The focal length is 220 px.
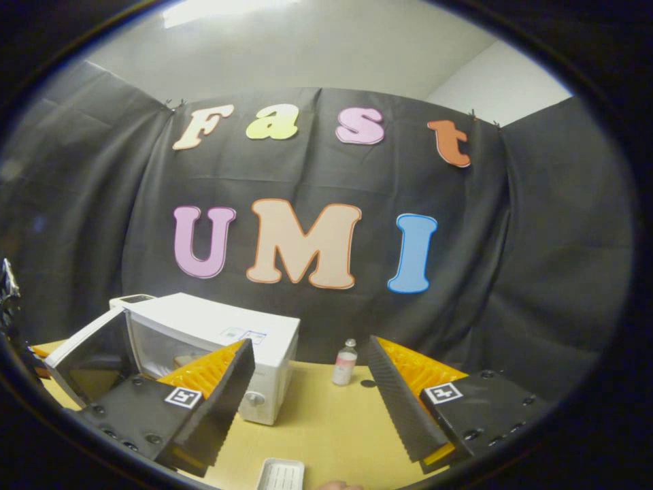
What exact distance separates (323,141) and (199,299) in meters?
0.788

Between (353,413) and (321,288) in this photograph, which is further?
(321,288)

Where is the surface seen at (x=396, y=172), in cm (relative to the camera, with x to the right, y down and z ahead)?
(26.5, -30.7, 75.1)

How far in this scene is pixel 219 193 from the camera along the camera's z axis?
745 millimetres

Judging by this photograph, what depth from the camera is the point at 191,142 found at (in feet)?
2.377

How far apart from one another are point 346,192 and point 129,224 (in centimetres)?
89.2

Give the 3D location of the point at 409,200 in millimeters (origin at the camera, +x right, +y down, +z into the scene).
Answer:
(306, -186, 749)

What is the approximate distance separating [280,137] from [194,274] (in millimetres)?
705

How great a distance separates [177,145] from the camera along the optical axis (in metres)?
0.709

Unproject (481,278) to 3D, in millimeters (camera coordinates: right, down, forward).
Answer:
(657, 150, 740)

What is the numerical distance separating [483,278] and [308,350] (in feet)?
2.580

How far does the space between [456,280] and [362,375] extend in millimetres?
542

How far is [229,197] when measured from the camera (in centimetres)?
74.5

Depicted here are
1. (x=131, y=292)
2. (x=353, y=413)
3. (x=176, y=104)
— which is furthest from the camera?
(x=176, y=104)

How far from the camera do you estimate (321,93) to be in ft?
2.562

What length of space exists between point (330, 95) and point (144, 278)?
1.215 m

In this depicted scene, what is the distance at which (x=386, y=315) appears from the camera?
75.0cm

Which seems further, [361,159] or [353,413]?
[361,159]

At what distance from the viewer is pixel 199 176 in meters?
0.741

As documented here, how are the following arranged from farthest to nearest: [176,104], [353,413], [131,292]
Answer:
1. [176,104]
2. [131,292]
3. [353,413]

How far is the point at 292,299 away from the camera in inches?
29.21

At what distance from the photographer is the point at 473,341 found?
71.5 cm
